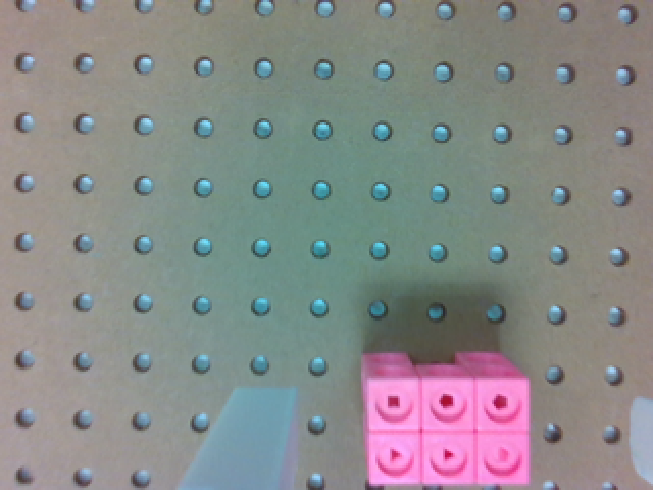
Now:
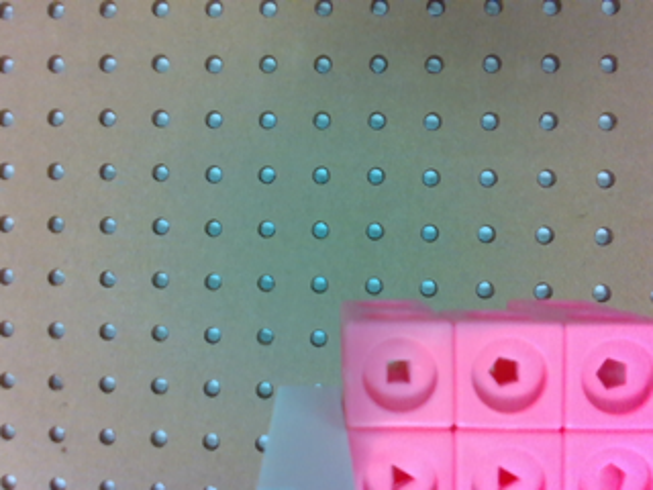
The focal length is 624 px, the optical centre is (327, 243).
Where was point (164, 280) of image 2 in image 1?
[148, 360]
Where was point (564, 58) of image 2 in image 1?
[577, 129]
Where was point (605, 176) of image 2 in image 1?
[617, 253]
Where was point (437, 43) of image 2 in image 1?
[445, 111]
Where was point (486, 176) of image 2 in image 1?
[495, 251]
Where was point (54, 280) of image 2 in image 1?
[25, 360]
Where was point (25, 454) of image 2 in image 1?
out of view
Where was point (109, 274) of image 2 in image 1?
[87, 354]
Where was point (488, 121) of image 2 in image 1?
[497, 193]
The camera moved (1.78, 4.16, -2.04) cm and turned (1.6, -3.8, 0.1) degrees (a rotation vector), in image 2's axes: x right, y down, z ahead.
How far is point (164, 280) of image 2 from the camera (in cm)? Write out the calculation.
In image 1: (148, 360)
Lens distortion: small
Corrected for the turn = (148, 360) rotated by (-1.6, 3.8, -0.1) degrees = (191, 376)
Parallax in y = 376 - 280 = 96 px
Pixels from centre = 376 - 243 = 133 px
Depth = (focal length * move down - pixels from centre * move ahead) / parallax = (624 * 4.16 - 133 * (-2.04)) / 96 = (2595.84 - (-271.32)) / 96 = 2867.16 / 96 = 29.9 cm
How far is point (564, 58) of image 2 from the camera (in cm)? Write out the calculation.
In image 1: (577, 129)
Lens distortion: small
Corrected for the turn = (577, 129) rotated by (-1.6, 3.8, -0.1) degrees = (625, 143)
Parallax in y = 143 - 58 = 85 px
Pixels from centre = 143 - 243 = -100 px
Depth = (focal length * move down - pixels from centre * move ahead) / parallax = (624 * 4.16 - (-100) * (-2.04)) / 85 = (2595.84 - 204) / 85 = 2391.84 / 85 = 28.1 cm
